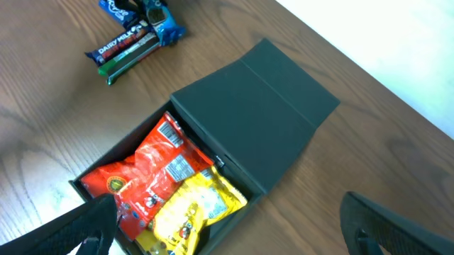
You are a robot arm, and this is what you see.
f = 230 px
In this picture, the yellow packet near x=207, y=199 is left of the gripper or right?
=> left
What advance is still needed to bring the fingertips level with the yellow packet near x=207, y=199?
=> approx. 7.6 inches
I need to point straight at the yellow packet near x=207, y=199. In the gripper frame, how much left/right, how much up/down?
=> left by 1.1 inches and down by 6.7 inches
